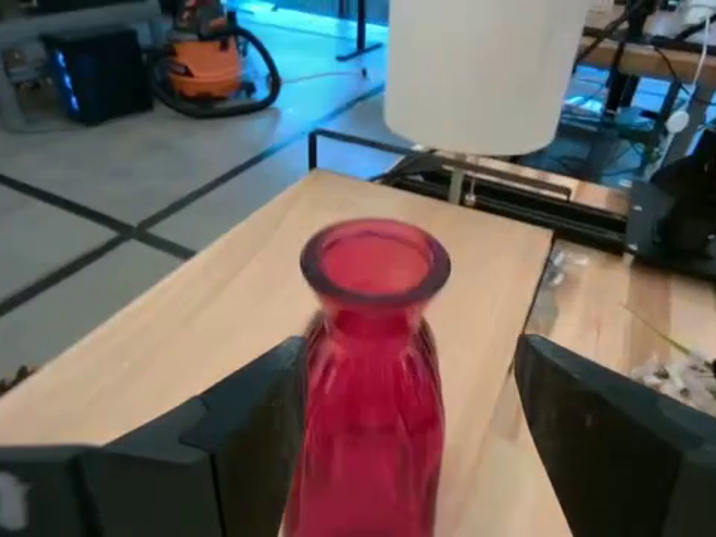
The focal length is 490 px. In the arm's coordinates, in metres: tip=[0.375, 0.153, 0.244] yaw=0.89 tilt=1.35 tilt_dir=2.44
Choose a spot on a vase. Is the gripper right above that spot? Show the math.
Vase: at (370, 358)
Spot straight below the gripper: (401, 465)
Gap right in the image: about -0.009 m
Gap up in the image: about 0.008 m
Image right, in the arm's axes = (cos(yaw), sin(yaw)) = (cos(0.89), sin(0.89)) = (0.629, 0.777)
Image up, in the arm's axes = (-sin(yaw), cos(yaw)) = (-0.777, 0.629)
Move = gap right * image right + gap up * image up = -0.009 * (0.629, 0.777) + 0.008 * (-0.777, 0.629) = (-0.012, -0.002) m
New position = tip + move = (0.375, 0.153) + (-0.012, -0.002) = (0.363, 0.151) m
Length of the move = sqrt((-0.012)^2 + (-0.002)^2) = 0.012 m
Lined up (within 0.02 m)? 0.012 < 0.02, so yes
